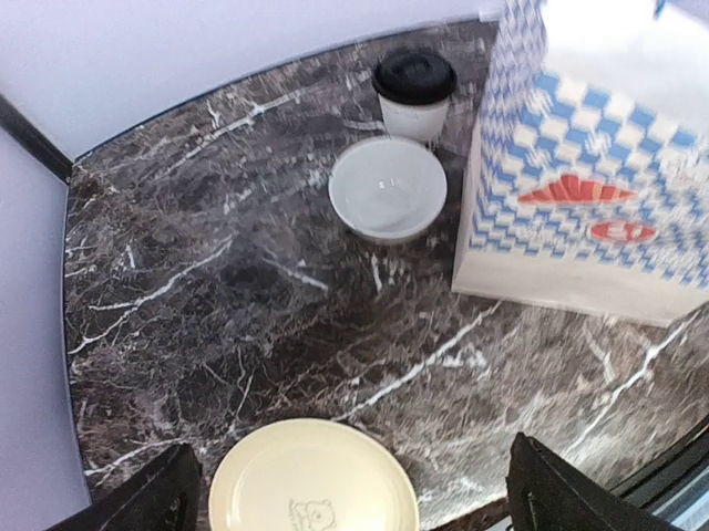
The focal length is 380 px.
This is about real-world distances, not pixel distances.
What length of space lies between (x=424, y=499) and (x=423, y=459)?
4.1 centimetres

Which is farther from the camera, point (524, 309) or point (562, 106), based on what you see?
point (524, 309)

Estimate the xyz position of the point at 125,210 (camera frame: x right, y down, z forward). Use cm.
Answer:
(-31.5, -8.1, 48.0)

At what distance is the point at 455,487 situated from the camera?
31.1 centimetres

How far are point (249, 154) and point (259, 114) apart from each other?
0.074m

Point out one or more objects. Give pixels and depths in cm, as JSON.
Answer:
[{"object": "bowl", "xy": [388, 188], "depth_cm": 41.5}, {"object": "lidded cup", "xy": [415, 93], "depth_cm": 33.9}]

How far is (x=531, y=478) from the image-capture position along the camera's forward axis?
0.252ft

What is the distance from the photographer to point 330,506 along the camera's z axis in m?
0.313

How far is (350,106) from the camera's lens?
1.621 feet

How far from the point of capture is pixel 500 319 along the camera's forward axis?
36.6 cm

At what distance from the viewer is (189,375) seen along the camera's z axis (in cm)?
38.2

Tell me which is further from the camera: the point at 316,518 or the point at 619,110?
the point at 316,518

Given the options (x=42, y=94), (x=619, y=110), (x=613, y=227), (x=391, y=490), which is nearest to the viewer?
(x=619, y=110)

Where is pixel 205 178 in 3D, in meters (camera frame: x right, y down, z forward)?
(-0.188, -0.119, 0.479)

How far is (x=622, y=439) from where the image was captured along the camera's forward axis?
11.72 inches

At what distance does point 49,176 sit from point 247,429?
1.899ft

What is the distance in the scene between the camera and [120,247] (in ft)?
1.503

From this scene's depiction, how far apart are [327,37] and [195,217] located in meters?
0.371
